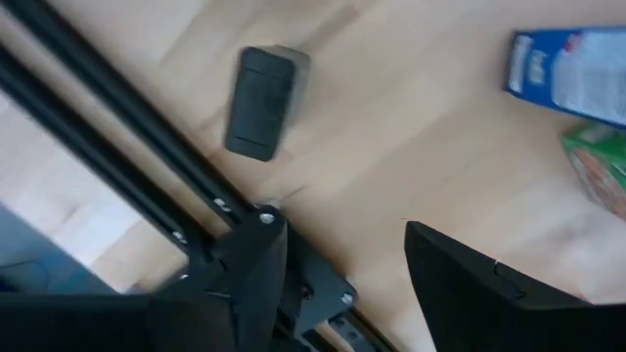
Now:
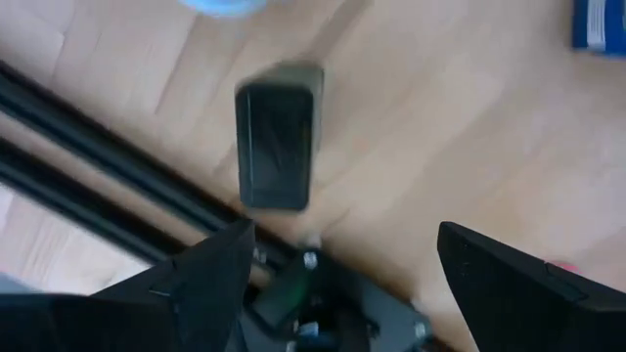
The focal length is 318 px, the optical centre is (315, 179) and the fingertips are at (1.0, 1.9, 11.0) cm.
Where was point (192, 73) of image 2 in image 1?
[201, 37]
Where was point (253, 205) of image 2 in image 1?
[230, 149]
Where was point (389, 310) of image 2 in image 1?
[325, 278]
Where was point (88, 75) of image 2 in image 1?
[111, 19]
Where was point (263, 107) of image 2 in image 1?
[258, 70]
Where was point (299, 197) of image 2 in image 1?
[269, 149]
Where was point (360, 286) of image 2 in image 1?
[305, 252]
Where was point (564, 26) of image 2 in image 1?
[499, 72]
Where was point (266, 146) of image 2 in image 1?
[252, 101]
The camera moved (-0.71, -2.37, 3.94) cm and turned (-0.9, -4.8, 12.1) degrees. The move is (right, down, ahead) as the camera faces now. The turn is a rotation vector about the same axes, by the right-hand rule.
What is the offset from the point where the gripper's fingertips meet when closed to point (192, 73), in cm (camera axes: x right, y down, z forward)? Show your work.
In image 1: (201, 37)
Lens distortion: small, but the point shifts too little to triangulate reliably
Depth ≈ 20.0 cm
Right of the camera = (x - centre x) × depth / focal length = (192 - 315) × 20.0 / 318 = -7.7 cm
Down from the camera = (y - centre y) × depth / focal length = (73 - 179) × 20.0 / 318 = -6.7 cm
Offset = (right, down, depth) - fingertips = (-7.7, -6.7, 20.0) - (1.0, 1.9, 11.0) = (-8.7, -8.6, 9.0) cm
Would closing now pinch that exact spot? no
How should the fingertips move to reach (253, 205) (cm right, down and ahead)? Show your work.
In image 1: (230, 149)
Lens distortion: small
Without the rotation = (230, 149) rotated by (0.9, 4.8, -12.1) degrees = (253, 160)
Disparity in y = 160 - 205 = -45 px
Pixels from centre = 160 - 179 = -19 px
Depth = (focal length × move down - pixels from centre × move ahead) / disparity = (318 × (-2.37) - (-19) × 3.94) / (-45) = (-753.66 - (-74.86)) / (-45) = -678.8 / (-45) = 15.1 cm
Right of the camera = (x - centre x) × depth / focal length = (253 - 315) × 15.1 / 318 = -2.9 cm
Down from the camera = (y - centre y) × depth / focal length = (205 - 179) × 15.1 / 318 = 1.2 cm
Offset = (right, down, depth) - fingertips = (-2.9, 1.2, 15.1) - (1.0, 1.9, 11.0) = (-3.9, -0.7, 4.1) cm
Would closing now pinch that exact spot? no
